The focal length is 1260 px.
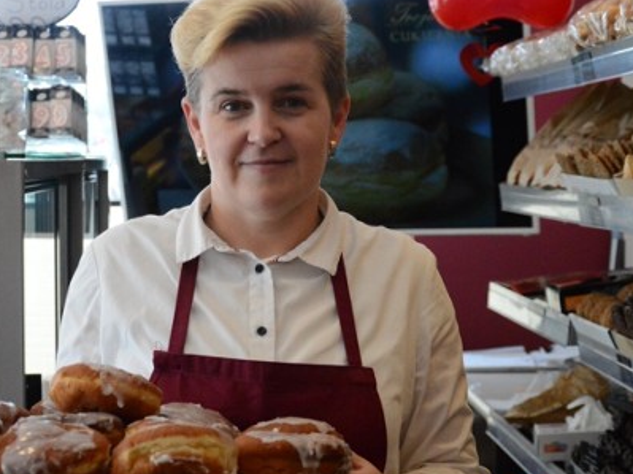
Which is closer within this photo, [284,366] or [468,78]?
[284,366]

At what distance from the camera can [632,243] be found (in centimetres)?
545

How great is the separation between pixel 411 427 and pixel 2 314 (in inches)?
40.9

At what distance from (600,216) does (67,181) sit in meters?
1.45

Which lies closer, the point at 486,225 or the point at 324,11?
the point at 324,11

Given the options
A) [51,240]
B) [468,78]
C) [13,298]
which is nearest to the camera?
[13,298]

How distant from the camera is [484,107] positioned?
4.40 metres

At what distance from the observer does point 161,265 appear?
1.95m

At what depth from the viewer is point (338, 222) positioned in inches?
78.7

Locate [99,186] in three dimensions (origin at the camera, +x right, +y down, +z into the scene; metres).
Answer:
(-0.65, -0.15, 3.79)

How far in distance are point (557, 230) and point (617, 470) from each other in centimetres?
281

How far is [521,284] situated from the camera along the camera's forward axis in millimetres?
3845

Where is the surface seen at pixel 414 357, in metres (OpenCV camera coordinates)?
(0.15, 0.19, 1.95)

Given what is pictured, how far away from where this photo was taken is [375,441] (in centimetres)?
188

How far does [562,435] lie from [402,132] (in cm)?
142

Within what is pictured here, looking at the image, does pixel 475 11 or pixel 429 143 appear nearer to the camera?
pixel 475 11

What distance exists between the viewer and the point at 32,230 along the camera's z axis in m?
3.10

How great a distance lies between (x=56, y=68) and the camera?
347 centimetres

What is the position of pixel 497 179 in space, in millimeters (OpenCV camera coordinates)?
(630, -199, 4408)

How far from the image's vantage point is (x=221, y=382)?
1.85 m

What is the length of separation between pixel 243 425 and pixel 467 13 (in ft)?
6.78

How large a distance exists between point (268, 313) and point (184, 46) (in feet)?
1.37

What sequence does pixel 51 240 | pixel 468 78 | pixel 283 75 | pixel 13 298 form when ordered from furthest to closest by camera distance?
pixel 468 78, pixel 51 240, pixel 13 298, pixel 283 75
